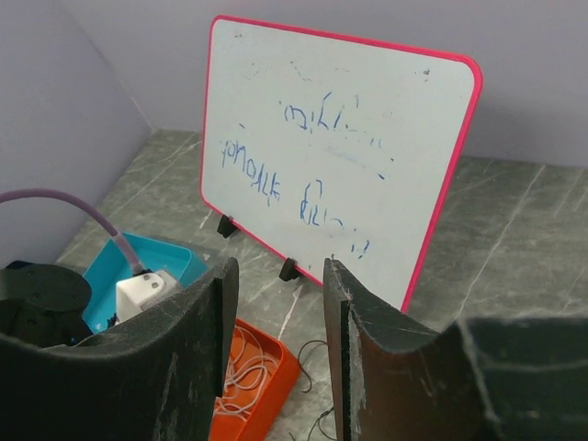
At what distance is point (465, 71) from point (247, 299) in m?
0.407

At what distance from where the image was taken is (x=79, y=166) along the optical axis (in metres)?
0.802

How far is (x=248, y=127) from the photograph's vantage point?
56.7cm

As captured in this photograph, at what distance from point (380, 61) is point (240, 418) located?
438 millimetres

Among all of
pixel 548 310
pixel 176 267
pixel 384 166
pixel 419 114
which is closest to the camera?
pixel 419 114

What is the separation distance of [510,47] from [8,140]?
78.1 cm

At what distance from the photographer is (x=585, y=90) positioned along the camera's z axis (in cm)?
46.1

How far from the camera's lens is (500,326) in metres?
0.034

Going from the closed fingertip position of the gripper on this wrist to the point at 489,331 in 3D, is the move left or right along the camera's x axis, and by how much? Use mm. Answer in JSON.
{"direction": "right", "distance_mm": 22}

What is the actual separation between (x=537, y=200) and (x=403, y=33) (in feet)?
0.935

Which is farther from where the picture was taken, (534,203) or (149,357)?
(534,203)

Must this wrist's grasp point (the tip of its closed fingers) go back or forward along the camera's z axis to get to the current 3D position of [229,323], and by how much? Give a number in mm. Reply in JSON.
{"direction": "back", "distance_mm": 22}

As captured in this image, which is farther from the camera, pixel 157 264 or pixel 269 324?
pixel 157 264

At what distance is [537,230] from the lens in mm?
511

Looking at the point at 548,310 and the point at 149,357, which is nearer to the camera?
the point at 149,357

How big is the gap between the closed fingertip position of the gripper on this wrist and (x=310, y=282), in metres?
0.427

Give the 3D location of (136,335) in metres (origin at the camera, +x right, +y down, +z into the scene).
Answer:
(-0.030, 0.022, 0.077)

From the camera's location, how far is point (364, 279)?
0.469 metres

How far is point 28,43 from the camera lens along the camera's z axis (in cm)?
68.5

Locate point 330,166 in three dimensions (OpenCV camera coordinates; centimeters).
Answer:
(4.3, -6.4, 47.1)

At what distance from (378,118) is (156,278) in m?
0.272

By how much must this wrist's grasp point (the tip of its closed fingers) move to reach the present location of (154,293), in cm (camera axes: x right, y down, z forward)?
(-12.1, 4.8, 21.2)

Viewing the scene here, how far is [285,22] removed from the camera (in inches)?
22.08

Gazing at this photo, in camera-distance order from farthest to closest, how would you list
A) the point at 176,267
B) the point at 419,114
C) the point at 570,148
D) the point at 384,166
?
the point at 176,267 > the point at 570,148 > the point at 384,166 > the point at 419,114

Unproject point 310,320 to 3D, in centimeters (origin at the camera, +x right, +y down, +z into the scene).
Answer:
(2.3, 13.4, 53.6)

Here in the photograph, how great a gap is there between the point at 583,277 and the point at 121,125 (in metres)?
0.871

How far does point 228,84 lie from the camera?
583mm
